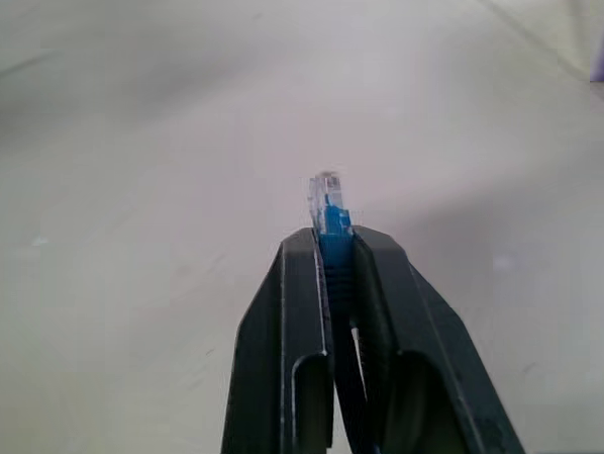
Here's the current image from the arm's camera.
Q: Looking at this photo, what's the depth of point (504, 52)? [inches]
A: 8.1
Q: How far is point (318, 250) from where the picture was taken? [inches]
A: 3.2
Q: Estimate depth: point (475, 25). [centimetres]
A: 22.1
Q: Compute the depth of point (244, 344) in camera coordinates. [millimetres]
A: 65
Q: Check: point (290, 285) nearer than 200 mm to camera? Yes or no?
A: yes
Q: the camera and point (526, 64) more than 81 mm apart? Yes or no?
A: yes
